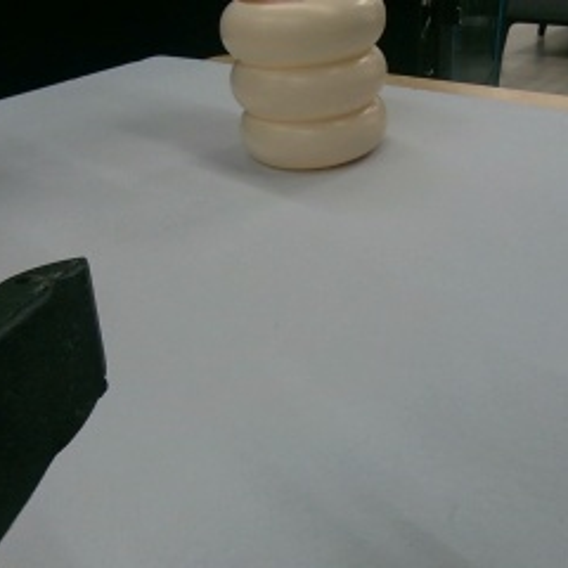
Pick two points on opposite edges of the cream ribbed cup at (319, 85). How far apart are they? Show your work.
Actual span ≈ 9.4 cm
Opposite edges: (233, 85), (382, 85)
Span in pixels = 382 − 233 = 149 px
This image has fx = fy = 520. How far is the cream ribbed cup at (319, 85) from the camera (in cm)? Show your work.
Depth = focal length × actual span ÷ span in pixels = 520 × 9.4 ÷ 149 = 32.8 cm
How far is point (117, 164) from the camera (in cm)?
38.2
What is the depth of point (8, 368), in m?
0.07
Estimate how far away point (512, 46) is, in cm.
333.8
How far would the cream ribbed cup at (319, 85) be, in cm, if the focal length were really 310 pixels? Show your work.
Depth = focal length × actual span ÷ span in pixels = 310 × 9.4 ÷ 149 = 19.6 cm
